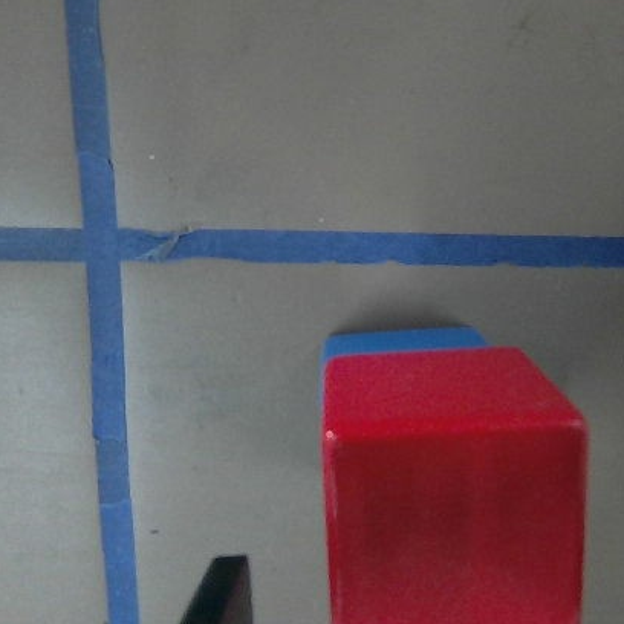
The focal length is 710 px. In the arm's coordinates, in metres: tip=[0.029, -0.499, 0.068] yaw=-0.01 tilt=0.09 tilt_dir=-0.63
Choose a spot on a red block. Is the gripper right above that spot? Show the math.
Red block: pixel (450, 502)
Spot straight below the gripper: (442, 574)
Gap right in the picture ≈ -0.001 m
Gap up in the picture ≈ 0.026 m
Picture right, in the arm's axes = (cos(yaw), sin(yaw)) = (cos(-0.01), sin(-0.01)) = (1.000, -0.010)
Picture up, in the arm's axes = (-sin(yaw), cos(yaw)) = (0.010, 1.000)
Move = gap right × picture right + gap up × picture up = -0.001 × (1.000, -0.010) + 0.026 × (0.010, 1.000) = (-0.001, 0.026) m
New position = tip + move = (0.029, -0.499) + (-0.001, 0.026) = (0.028, -0.473) m
Distance to move = √((-0.001)² + 0.026²) = 0.026 m
Lined up (within 0.02 m)? 0.026 ≥ 0.02, so no
